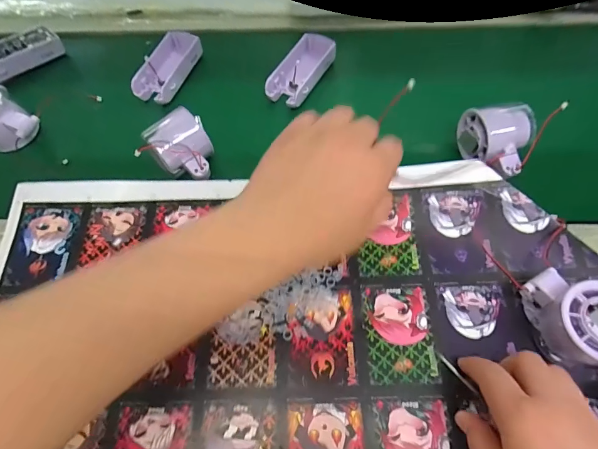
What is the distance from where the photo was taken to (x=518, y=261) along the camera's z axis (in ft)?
1.099

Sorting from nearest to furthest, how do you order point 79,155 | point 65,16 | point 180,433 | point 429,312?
point 180,433
point 429,312
point 79,155
point 65,16

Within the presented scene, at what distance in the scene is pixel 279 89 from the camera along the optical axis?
458 millimetres

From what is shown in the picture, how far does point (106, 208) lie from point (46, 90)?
9.39 inches

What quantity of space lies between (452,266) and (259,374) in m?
0.197

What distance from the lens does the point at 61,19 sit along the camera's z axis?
543 millimetres

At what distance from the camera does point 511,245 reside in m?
0.339

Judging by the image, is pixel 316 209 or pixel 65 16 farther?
pixel 65 16

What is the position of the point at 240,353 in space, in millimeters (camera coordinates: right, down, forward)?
(-50, 110, 311)

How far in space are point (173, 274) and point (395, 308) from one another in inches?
8.52

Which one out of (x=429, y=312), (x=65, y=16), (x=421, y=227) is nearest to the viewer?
(x=429, y=312)

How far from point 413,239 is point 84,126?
425 mm

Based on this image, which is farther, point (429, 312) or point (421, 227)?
point (421, 227)

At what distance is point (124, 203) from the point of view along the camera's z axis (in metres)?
0.379

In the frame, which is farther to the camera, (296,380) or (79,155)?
(79,155)

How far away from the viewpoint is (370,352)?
30.7 centimetres

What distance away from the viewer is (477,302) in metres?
0.322

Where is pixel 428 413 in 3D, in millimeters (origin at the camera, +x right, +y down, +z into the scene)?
(100, 146, 282)

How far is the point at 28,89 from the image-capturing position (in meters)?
0.487

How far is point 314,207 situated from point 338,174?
23mm

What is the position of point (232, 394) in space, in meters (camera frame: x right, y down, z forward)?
(-0.054, 0.139, 0.297)

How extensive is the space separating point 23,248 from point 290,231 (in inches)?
12.35

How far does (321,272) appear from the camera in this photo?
33.7cm
